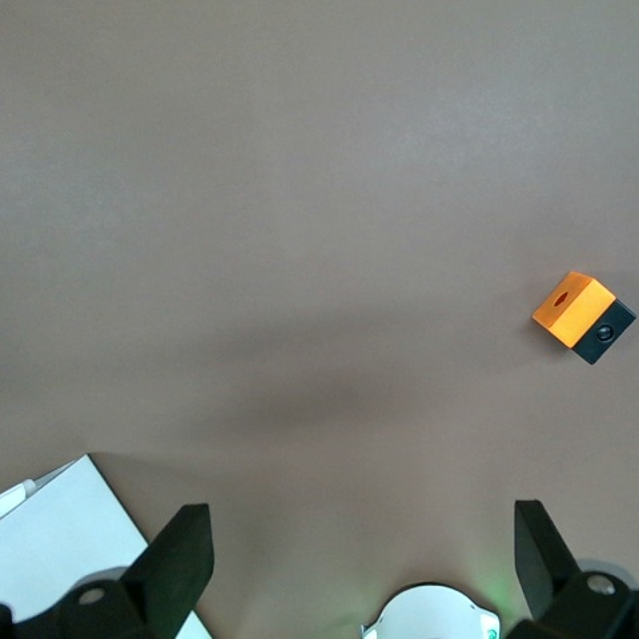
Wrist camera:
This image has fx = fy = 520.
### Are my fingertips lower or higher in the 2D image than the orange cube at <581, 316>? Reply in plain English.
In the 2D image, the fingertips appear lower than the orange cube at <581, 316>.

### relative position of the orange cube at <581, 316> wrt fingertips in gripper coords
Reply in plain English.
20.7 centimetres to the right, 2.2 centimetres up and 37.9 centimetres forward in the gripper frame.

